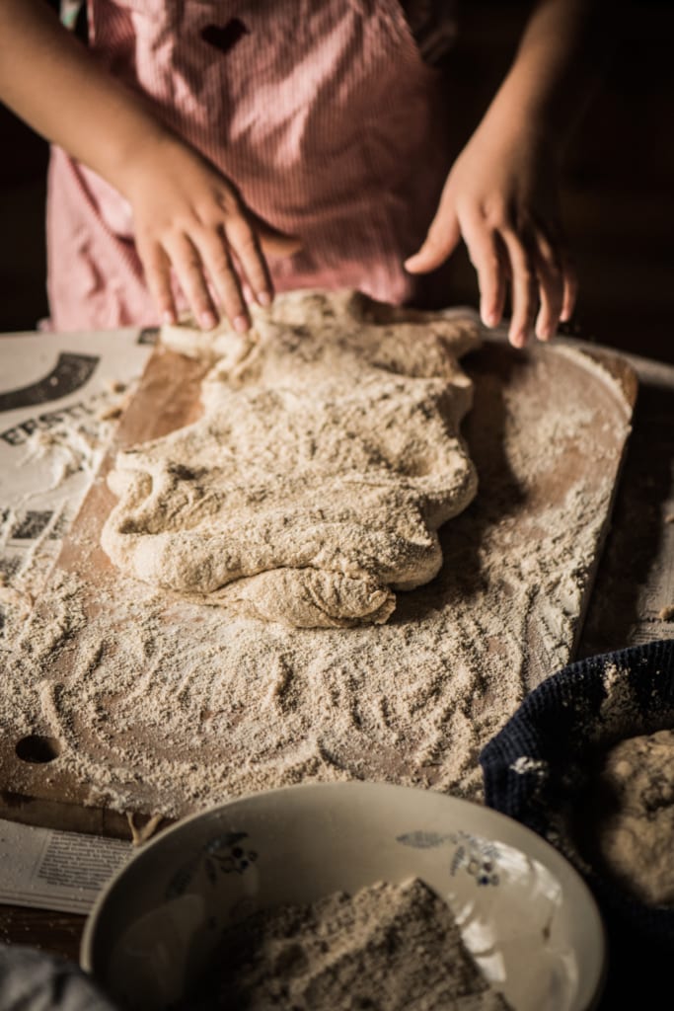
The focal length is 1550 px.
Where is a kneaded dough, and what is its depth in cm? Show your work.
Pixel: (304, 463)
Opposite edges: (146, 582), (477, 333)
Size in pixels = sqrt((477 - 146)**2 + (582 - 333)**2) = 414 px
True size ~ 28.0 cm
Depth = focal length * true size / size in pixels = 1550 * 28.0 / 414 = 104.8 cm
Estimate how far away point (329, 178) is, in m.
1.255
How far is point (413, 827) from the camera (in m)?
0.795
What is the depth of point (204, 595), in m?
0.978
